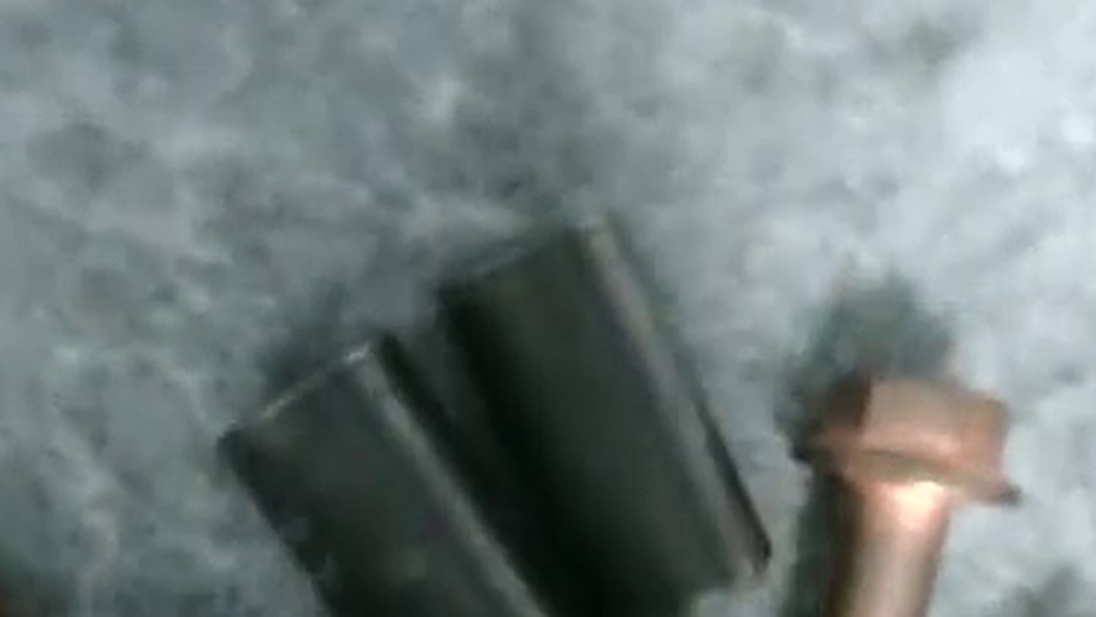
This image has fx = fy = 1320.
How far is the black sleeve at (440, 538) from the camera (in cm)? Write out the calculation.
True span ≈ 1.6 cm
Edge pixels: (331, 610), (503, 498)
Span in the image = √((503 − 331)² + (610 − 498)²) = 205 px
Distance from the camera = focal length × true span / span in the image = 1320 × 1.6 / 205 = 10.3 cm
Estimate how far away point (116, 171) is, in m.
0.115
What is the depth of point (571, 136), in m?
0.121
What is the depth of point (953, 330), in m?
0.128
